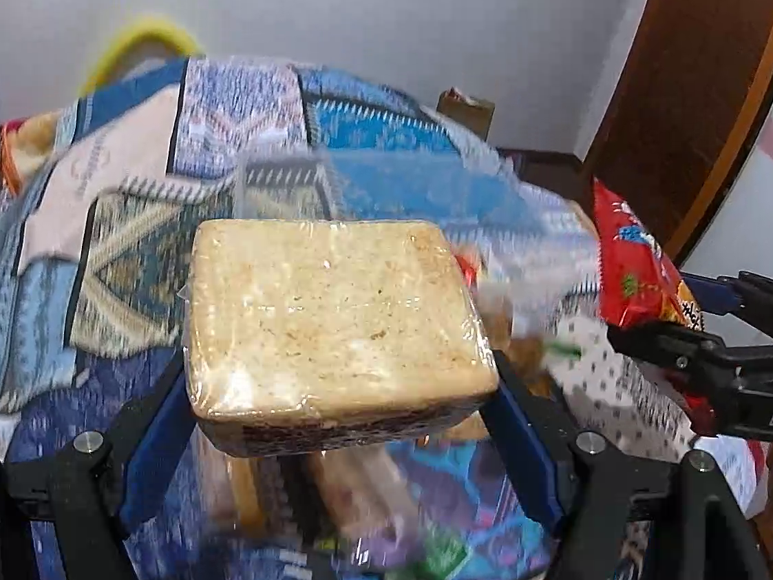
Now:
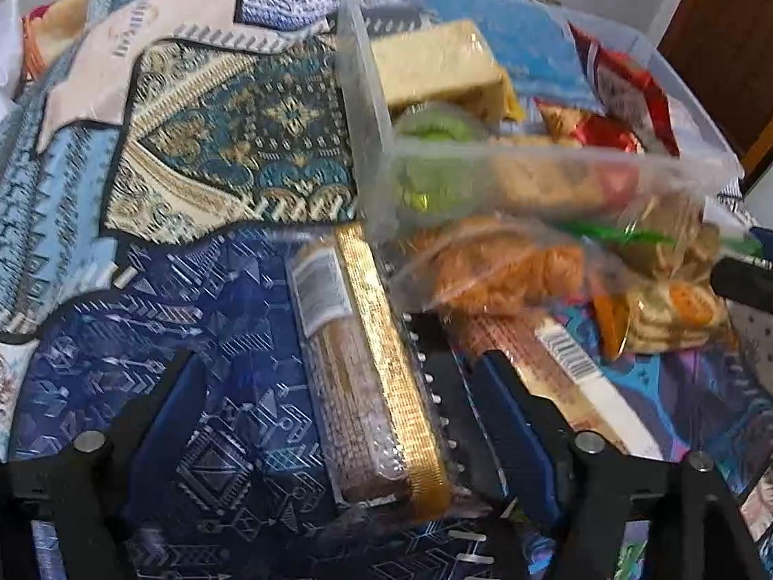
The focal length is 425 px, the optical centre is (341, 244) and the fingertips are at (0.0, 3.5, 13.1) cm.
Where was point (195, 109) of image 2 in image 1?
[134, 250]
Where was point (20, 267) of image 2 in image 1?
[6, 361]
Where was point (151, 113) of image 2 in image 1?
[102, 252]
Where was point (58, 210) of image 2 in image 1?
[34, 323]
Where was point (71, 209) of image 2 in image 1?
[44, 324]
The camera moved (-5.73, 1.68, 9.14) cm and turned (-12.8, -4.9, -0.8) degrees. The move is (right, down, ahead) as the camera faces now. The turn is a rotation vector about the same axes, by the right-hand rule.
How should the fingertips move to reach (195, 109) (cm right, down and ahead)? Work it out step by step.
In image 1: (134, 250)
Lens distortion: too large to triangulate
Estimated depth: about 27.5 cm
Right of the camera: about -10.3 cm
Down from the camera: about -9.5 cm
From the fingertips = (right, down, depth) - fingertips = (-10.3, -9.5, 27.5) - (0.0, 3.5, 13.1) = (-10.3, -13.0, 14.4) cm
Between the fingers? no
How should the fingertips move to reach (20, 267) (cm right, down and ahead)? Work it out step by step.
In image 1: (6, 361)
Lens distortion: too large to triangulate
Estimated depth: about 20.5 cm
Right of the camera: about -19.7 cm
Down from the camera: about 1.4 cm
From the fingertips = (right, down, depth) - fingertips = (-19.7, 1.4, 20.5) - (0.0, 3.5, 13.1) = (-19.7, -2.1, 7.4) cm
Between the fingers? no
